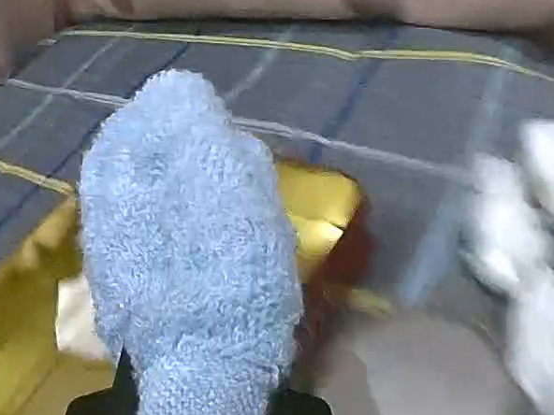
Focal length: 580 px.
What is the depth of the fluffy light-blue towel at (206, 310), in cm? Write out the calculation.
Physical size ≈ 4.5 cm
Endpoints: (99, 333), (301, 290)
Size in pixels = √((301 - 99)² + (333 - 290)²) = 207 px
Depth = focal length × physical size / size in pixels = 580 × 4.5 / 207 = 12.6 cm
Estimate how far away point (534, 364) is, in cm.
20.5
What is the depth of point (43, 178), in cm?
48.1
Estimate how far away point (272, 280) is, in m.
0.116
